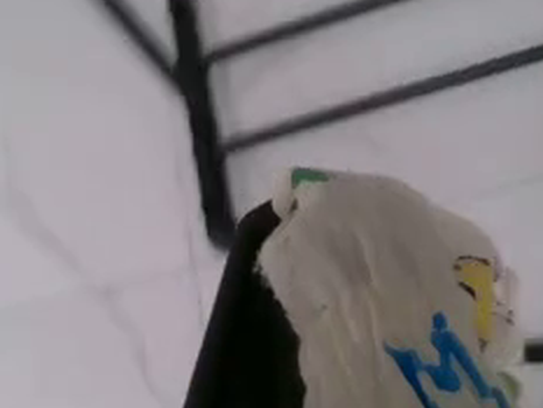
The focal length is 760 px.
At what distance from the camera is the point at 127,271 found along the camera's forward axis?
3.363 ft

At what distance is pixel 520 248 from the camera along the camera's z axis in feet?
2.963

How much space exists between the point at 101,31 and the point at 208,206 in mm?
368

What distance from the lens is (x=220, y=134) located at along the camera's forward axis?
1.049m

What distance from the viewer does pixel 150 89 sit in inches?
43.50

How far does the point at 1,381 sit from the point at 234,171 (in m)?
0.434

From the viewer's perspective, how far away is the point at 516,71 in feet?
3.198

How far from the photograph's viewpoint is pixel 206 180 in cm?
99.2

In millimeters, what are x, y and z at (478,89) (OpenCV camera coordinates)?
(261, -144, 979)

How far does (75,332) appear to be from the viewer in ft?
3.329

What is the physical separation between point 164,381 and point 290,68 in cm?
45.6

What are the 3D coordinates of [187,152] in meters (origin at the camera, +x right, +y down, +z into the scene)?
(-0.118, -0.071, 1.058)

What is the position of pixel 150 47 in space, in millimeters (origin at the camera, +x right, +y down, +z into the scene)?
(-143, -183, 890)

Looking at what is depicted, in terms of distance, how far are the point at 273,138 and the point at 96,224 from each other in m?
0.278

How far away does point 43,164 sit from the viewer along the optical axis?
1.113 metres

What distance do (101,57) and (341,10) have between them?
1.201ft

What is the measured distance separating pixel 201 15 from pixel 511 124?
0.470m

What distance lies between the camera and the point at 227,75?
1.077 metres
